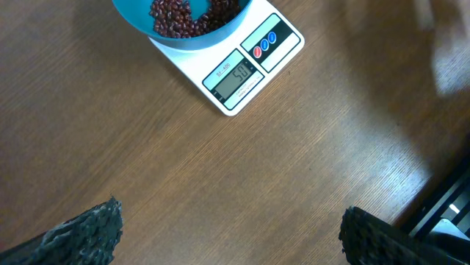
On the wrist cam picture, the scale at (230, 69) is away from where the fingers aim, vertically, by 0.7 cm up.
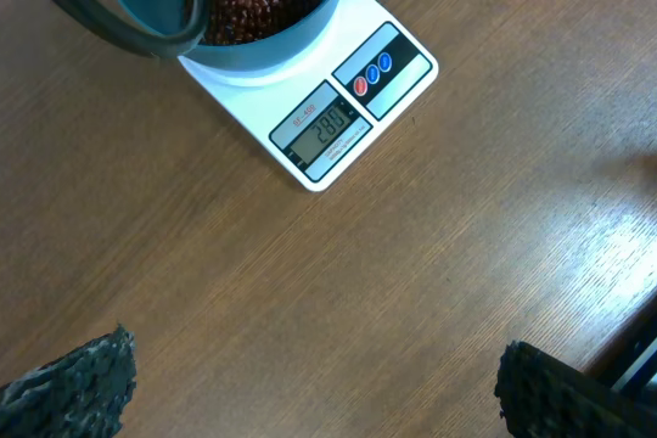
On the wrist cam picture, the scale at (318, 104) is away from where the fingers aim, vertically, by 1.5 cm up.
